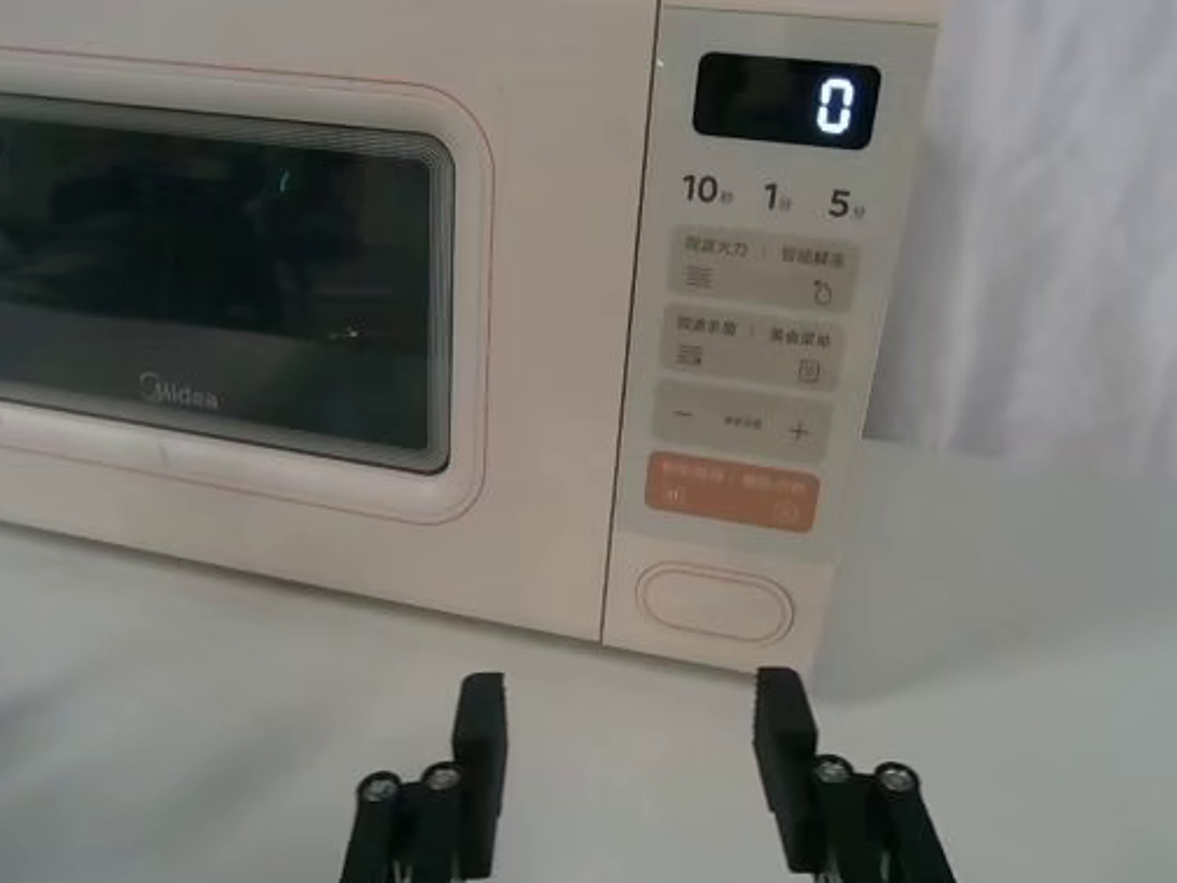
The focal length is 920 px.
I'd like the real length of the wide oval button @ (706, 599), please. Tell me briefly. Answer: Measured end to end, the wide oval button @ (706, 599) is approximately 5.7cm.
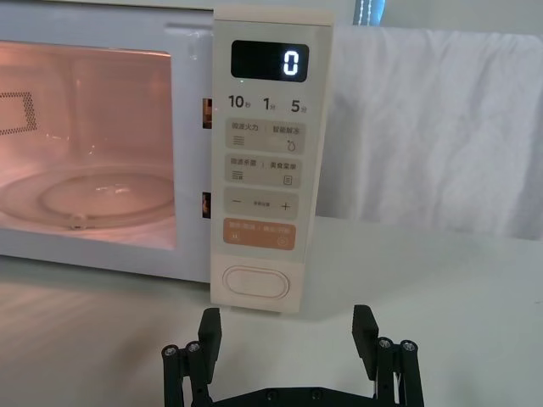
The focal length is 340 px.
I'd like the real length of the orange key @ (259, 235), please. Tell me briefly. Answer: Measured end to end, the orange key @ (259, 235) is approximately 5.8cm.
